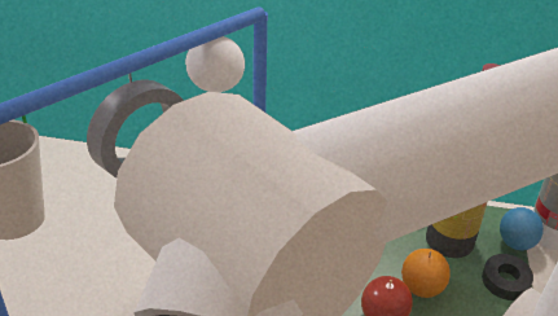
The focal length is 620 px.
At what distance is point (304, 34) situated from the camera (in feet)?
4.011

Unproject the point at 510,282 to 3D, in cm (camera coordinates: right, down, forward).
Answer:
(32.2, 17.6, 83.9)

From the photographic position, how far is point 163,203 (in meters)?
0.338

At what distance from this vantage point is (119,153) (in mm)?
1082

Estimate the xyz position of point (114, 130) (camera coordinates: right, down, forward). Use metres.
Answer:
(-0.160, -0.028, 0.652)

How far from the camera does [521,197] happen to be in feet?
4.436

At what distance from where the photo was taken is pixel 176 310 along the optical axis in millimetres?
303

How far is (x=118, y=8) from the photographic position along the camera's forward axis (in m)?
1.278

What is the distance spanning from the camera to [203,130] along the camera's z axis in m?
0.346

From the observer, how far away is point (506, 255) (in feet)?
2.886

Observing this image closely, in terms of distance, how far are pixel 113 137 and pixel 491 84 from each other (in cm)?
40.9
